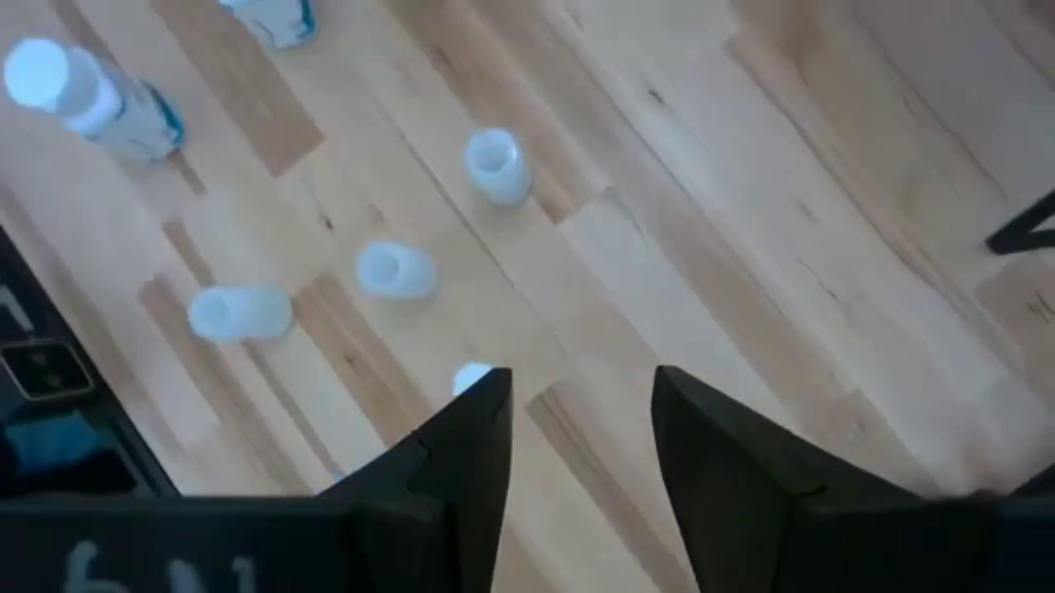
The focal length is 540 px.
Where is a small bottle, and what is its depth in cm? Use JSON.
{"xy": [60, 81], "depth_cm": 29.6}
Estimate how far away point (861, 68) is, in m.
0.334
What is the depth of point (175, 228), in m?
0.378
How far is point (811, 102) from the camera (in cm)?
33.7
